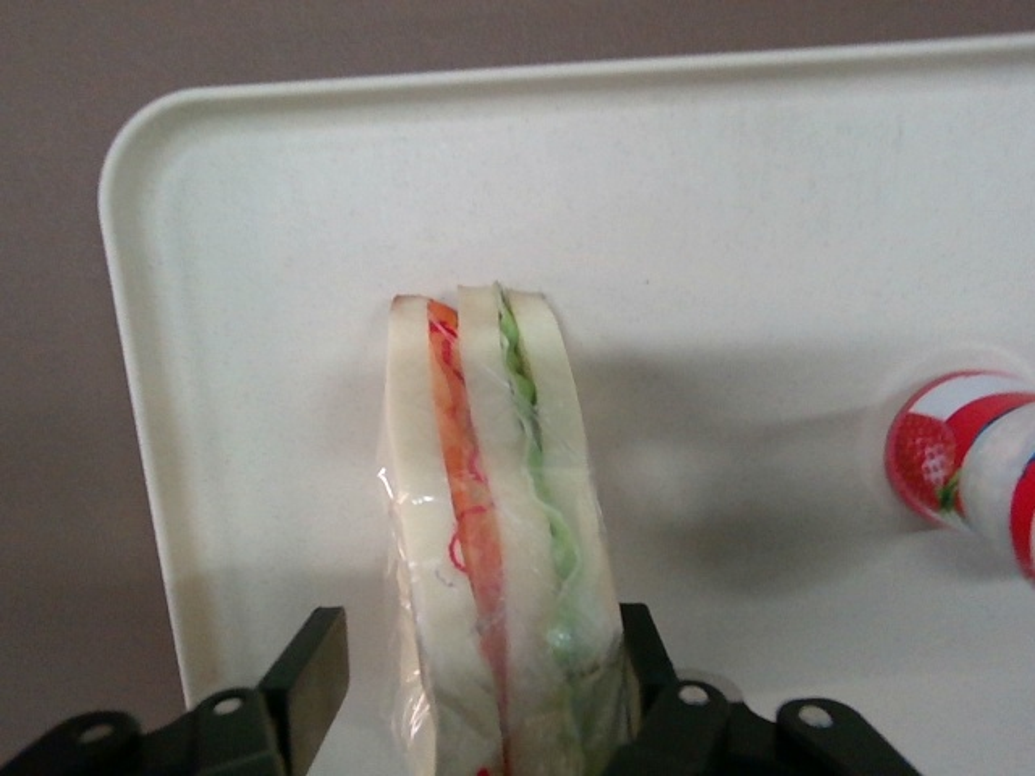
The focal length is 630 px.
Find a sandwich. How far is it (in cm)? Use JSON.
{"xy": [508, 589], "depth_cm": 12.5}
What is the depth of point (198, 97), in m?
0.173
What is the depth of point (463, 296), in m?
0.179
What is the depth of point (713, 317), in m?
0.189
